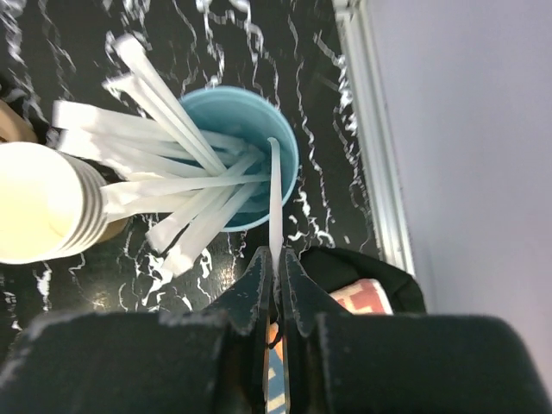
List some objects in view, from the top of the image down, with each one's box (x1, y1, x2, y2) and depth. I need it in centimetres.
1. blue cup: [180, 86, 299, 232]; 28.8 cm
2. brown paper cup: [0, 101, 37, 143]; 31.4 cm
3. white paper cup: [0, 142, 107, 264]; 25.9 cm
4. black fabric bag: [301, 247, 426, 313]; 37.3 cm

